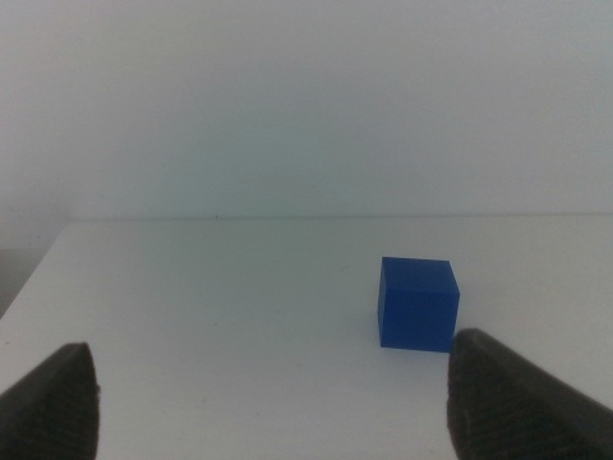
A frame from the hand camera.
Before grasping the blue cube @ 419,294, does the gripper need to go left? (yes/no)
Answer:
No.
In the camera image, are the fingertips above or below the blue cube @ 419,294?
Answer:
Below.
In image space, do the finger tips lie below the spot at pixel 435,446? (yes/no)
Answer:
No.
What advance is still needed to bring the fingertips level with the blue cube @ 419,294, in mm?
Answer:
263 millimeters.
